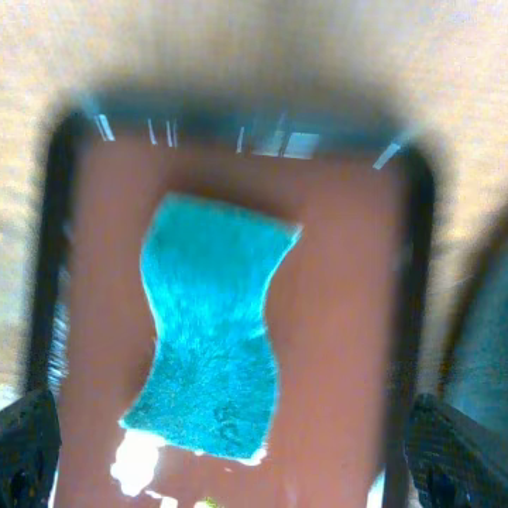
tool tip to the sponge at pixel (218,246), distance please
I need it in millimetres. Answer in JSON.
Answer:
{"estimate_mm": 135}
